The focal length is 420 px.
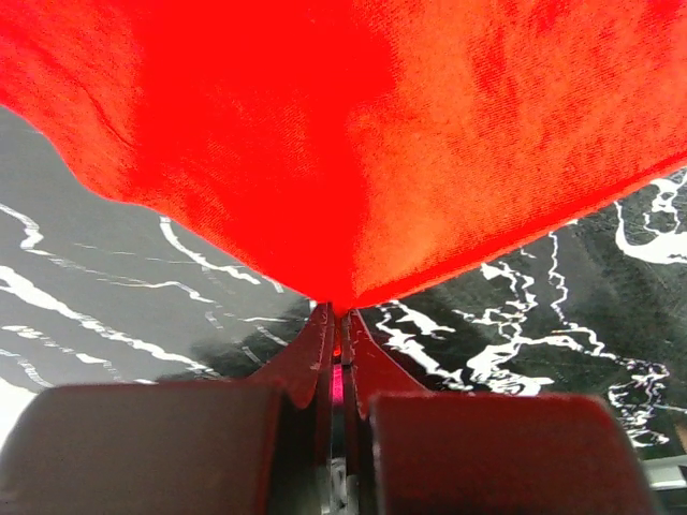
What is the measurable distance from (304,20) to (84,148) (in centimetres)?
7.3

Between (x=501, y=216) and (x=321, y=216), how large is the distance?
0.175ft

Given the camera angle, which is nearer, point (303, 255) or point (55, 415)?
point (55, 415)

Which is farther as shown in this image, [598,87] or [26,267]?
[26,267]

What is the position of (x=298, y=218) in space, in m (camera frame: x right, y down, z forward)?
(-0.014, -0.013, 0.129)

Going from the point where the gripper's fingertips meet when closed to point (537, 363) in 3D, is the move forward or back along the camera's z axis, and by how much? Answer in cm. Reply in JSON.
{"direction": "forward", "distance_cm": 3.0}

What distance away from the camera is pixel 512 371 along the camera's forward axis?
0.609 feet

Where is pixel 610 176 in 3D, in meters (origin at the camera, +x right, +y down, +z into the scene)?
(0.070, -0.023, 0.110)

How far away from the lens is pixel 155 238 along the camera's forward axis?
144 mm

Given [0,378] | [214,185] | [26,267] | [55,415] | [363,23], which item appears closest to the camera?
[55,415]

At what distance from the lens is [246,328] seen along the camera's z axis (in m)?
0.179

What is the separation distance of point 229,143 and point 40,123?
51 millimetres

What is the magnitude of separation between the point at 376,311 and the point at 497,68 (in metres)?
0.094

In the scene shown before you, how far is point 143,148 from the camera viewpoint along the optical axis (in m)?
0.116

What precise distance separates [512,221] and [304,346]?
0.070 m

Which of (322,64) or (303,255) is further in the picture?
(303,255)

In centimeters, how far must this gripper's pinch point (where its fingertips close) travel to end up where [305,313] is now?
2.3

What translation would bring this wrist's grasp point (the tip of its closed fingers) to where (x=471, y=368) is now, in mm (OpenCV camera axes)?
(58, 29, 37)

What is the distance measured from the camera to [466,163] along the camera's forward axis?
0.113m

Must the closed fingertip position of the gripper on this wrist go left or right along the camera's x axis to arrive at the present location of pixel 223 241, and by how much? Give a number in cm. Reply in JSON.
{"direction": "left", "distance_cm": 3.8}

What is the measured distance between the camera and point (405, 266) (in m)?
0.138

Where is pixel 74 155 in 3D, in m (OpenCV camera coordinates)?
(-0.078, -0.031, 0.119)

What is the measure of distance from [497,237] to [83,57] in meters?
0.121

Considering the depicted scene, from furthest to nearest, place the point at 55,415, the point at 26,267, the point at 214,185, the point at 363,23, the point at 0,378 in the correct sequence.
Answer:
the point at 0,378
the point at 26,267
the point at 214,185
the point at 363,23
the point at 55,415

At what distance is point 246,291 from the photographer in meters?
0.160

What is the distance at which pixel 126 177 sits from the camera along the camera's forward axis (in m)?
0.123

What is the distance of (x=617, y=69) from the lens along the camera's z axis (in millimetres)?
95
